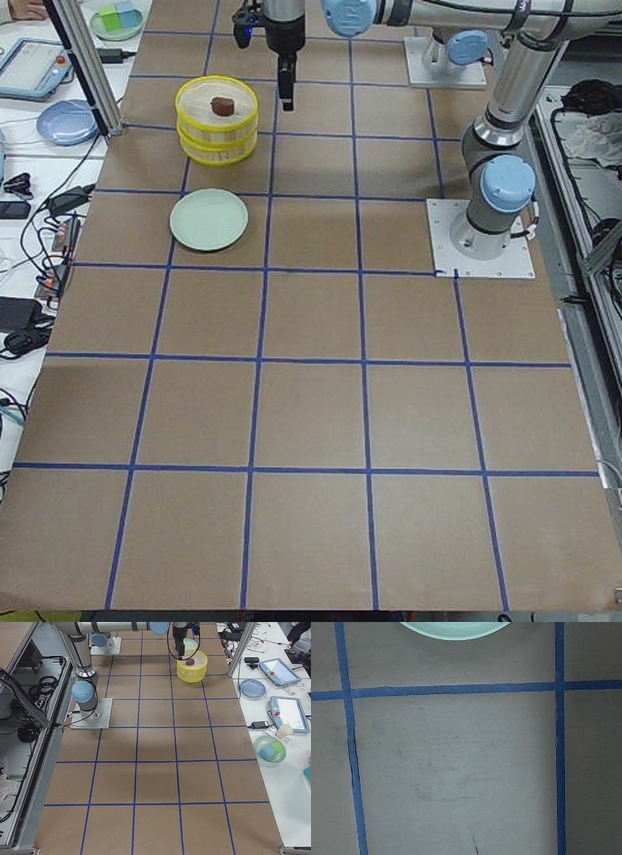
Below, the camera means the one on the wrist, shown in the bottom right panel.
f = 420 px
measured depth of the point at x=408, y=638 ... 474 millimeters.
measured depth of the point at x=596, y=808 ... 478 millimeters.
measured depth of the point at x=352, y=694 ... 495 millimeters.
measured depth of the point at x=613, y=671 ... 448 millimeters.
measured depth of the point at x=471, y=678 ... 472 millimeters.
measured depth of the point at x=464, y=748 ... 488 millimeters.
